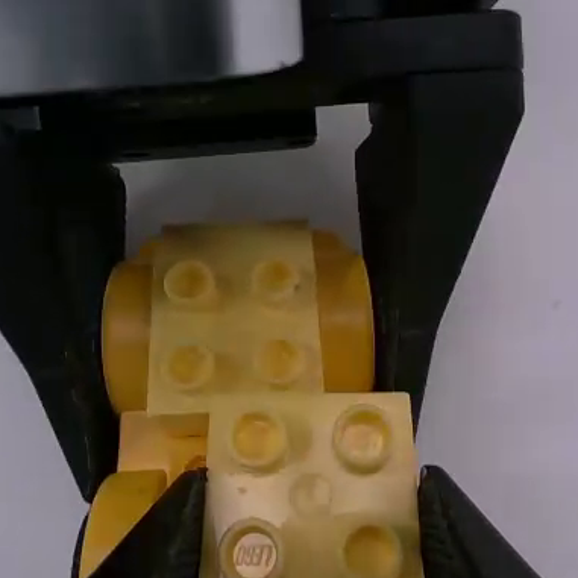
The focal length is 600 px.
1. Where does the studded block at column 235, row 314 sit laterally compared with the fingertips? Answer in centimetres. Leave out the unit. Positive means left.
+1.5
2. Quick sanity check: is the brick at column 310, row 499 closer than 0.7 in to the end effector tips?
Yes.
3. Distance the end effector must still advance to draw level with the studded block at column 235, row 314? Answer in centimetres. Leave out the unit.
2.9
